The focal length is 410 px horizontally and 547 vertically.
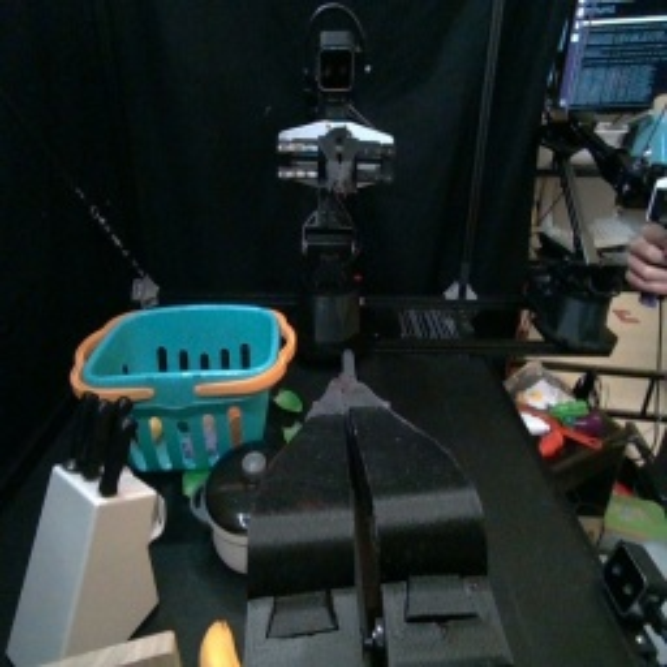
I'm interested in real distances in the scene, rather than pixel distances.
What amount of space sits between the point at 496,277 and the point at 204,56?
2.603 feet

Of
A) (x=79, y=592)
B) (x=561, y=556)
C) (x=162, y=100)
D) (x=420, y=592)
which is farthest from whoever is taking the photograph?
(x=162, y=100)

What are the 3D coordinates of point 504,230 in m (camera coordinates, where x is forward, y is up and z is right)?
(0.994, 0.194, 0.413)

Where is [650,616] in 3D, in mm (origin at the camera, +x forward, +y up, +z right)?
(402, -208, 312)

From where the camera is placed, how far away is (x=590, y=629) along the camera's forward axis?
40.6cm

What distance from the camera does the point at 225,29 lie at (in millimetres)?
880

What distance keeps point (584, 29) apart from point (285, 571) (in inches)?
34.70

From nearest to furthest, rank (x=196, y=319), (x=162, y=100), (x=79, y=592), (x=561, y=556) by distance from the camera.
(x=79, y=592) < (x=561, y=556) < (x=196, y=319) < (x=162, y=100)

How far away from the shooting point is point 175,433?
1.672 ft

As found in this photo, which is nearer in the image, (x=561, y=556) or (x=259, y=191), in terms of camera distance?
(x=561, y=556)

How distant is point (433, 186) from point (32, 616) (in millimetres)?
899

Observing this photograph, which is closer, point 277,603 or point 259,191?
point 277,603

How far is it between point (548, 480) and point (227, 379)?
16.92 inches

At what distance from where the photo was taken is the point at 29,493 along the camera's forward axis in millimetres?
513

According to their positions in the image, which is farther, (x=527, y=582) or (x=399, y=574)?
(x=527, y=582)

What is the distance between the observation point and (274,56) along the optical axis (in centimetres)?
89.6

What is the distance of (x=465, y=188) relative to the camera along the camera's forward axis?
3.199 feet

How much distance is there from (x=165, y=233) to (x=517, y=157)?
2.805 feet

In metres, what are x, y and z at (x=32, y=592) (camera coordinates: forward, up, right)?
(0.357, -0.170, -0.267)

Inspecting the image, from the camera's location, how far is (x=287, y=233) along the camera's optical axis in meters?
1.011

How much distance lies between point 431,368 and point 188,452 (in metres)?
0.409

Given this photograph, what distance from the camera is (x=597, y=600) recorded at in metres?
0.427

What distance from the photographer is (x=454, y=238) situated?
1.013m
